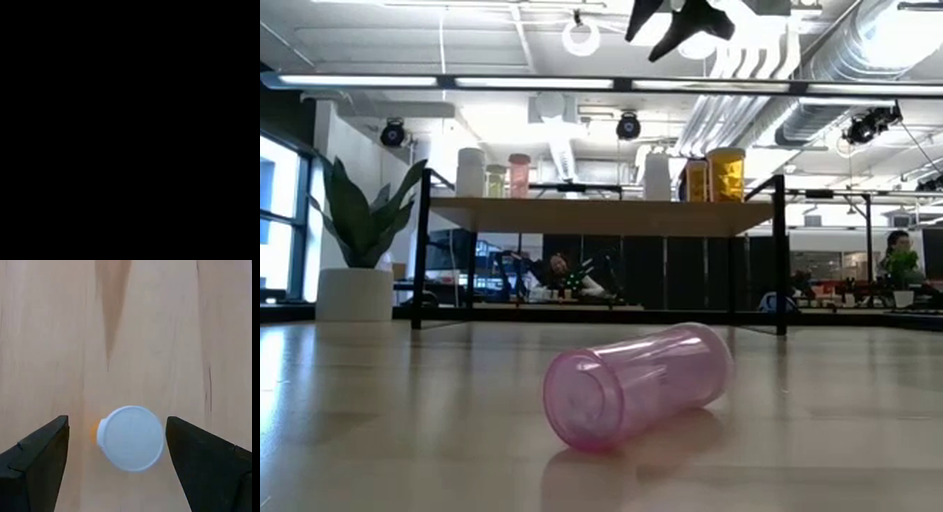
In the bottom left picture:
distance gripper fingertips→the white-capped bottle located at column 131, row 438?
1.9 cm.
